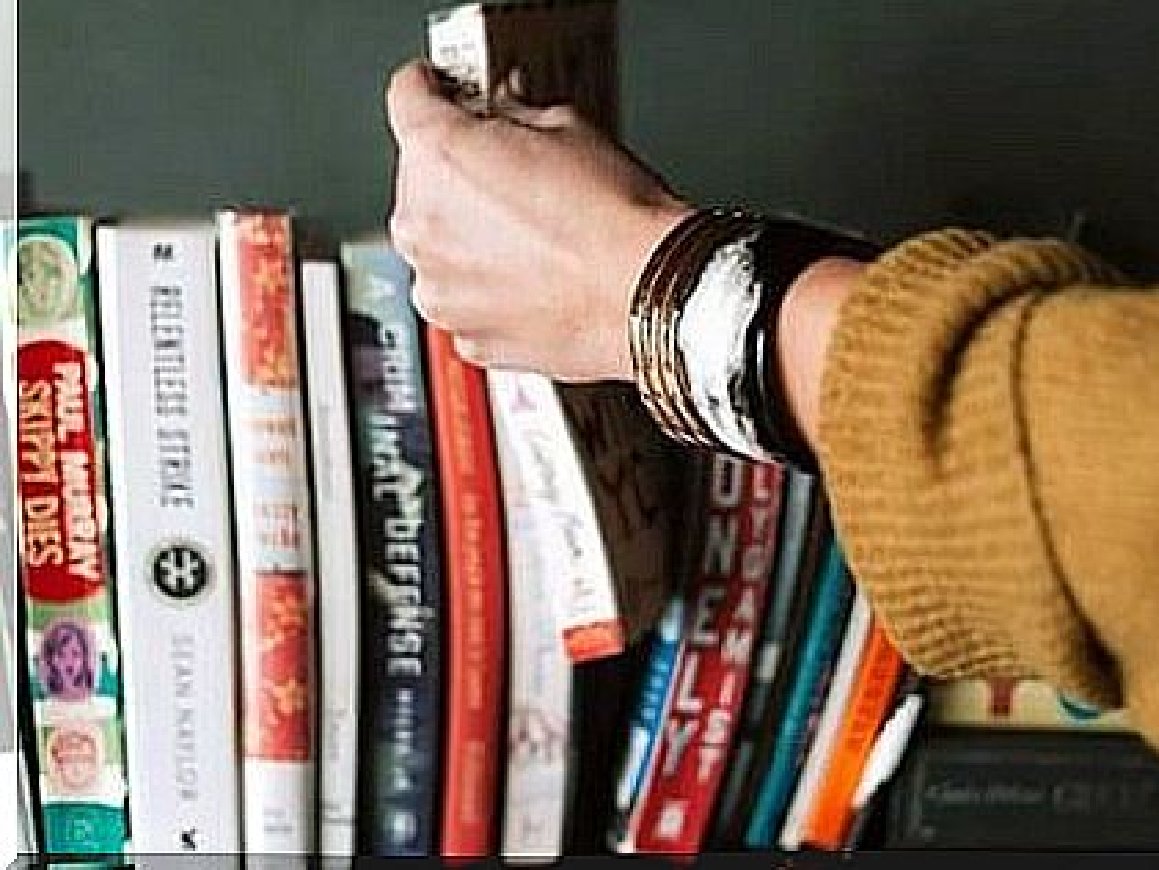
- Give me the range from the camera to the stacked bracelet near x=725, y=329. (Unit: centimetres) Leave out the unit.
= 101.2
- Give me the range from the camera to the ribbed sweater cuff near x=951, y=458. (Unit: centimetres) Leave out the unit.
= 92.2
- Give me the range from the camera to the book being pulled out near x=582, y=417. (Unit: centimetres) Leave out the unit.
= 120.7
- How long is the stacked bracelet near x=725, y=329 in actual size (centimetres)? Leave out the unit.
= 6.6
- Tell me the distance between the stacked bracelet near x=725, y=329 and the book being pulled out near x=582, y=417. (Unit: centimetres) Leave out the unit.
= 20.2
